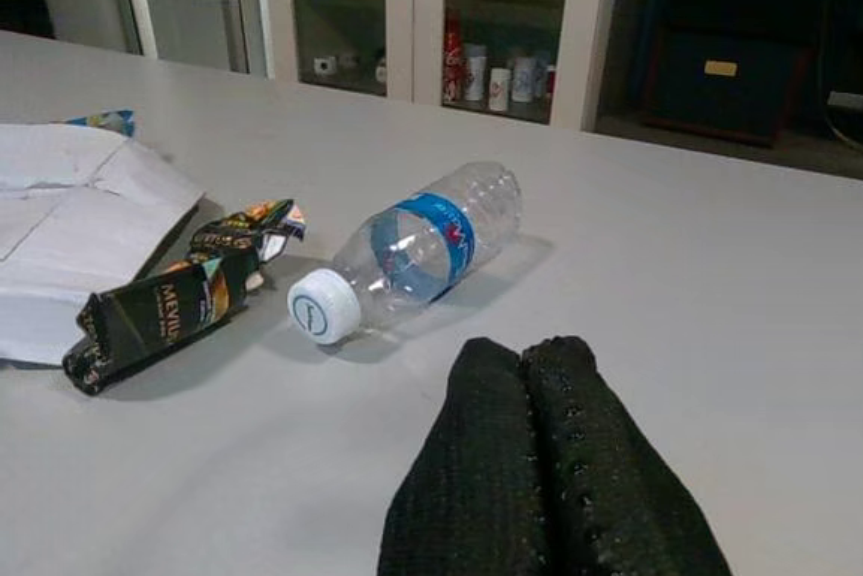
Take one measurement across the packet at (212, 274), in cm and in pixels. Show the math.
True span: about 12.1 cm
Opposite edges: (64, 367), (303, 219)
Span in the image = sqrt((303 - 64)^2 + (367 - 219)^2) = 281 px
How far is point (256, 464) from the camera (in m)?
0.21
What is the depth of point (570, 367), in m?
0.08
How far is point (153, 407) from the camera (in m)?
0.23
